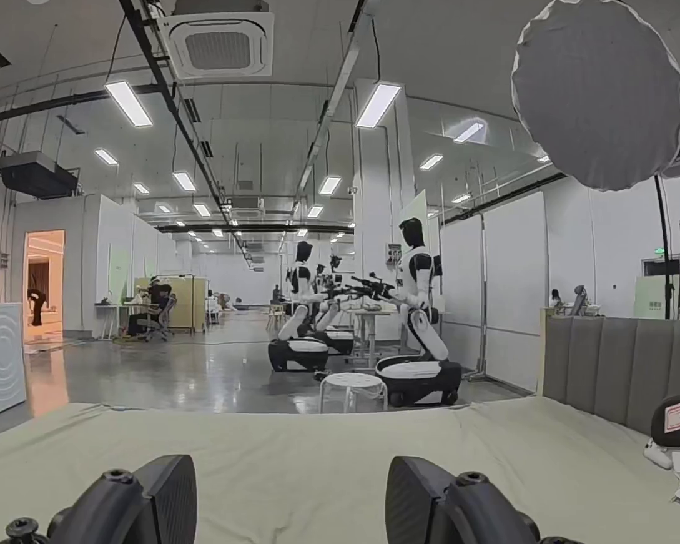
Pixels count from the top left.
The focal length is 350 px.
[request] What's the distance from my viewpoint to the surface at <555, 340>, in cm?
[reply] 130.1cm, roughly.
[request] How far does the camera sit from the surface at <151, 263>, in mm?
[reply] Estimated at 7470mm.
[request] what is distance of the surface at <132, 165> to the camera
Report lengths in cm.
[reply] I'd say 771.0cm.
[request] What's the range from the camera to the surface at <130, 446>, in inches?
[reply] I'd say 29.8in.
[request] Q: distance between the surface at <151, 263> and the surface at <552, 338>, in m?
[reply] Somewhere around 8.106m.
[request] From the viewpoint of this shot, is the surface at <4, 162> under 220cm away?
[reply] No.
